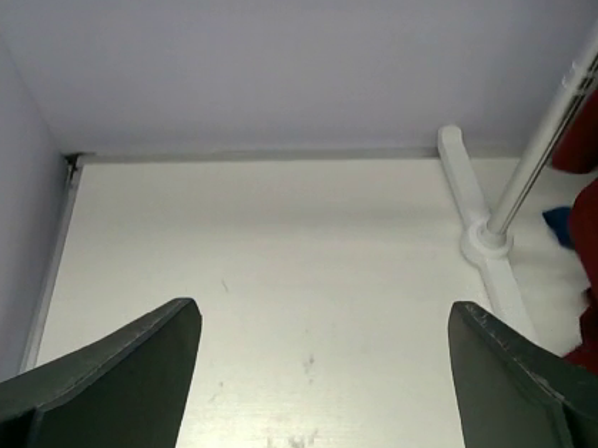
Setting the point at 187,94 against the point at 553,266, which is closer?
the point at 553,266

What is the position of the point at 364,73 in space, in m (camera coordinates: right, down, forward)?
(0.081, -0.183, 0.681)

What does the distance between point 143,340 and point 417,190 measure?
643mm

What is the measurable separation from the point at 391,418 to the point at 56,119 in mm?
551

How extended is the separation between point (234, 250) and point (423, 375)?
0.263 metres

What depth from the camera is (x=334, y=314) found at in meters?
0.621

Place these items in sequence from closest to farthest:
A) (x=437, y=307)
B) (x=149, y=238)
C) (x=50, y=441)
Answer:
(x=50, y=441)
(x=437, y=307)
(x=149, y=238)

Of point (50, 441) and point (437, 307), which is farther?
point (437, 307)

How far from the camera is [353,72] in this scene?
67.9cm

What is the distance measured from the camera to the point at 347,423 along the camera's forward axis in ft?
1.803

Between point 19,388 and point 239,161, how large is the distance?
2.231 feet

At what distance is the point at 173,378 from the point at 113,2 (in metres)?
0.565

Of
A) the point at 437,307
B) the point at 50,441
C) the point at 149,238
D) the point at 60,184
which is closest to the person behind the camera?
the point at 50,441

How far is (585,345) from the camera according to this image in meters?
0.578

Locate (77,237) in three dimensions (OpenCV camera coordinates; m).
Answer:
(-0.265, 0.017, 0.691)

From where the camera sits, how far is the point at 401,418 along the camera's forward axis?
0.550 metres

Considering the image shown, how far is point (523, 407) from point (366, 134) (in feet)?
2.287

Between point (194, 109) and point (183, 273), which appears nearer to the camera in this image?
point (183, 273)

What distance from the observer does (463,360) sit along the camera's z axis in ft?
0.422

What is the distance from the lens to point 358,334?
1.988 feet

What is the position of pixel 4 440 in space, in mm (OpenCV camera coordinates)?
(-36, 26, 69)

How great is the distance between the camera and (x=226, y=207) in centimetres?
71.4

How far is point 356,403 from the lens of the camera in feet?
1.841
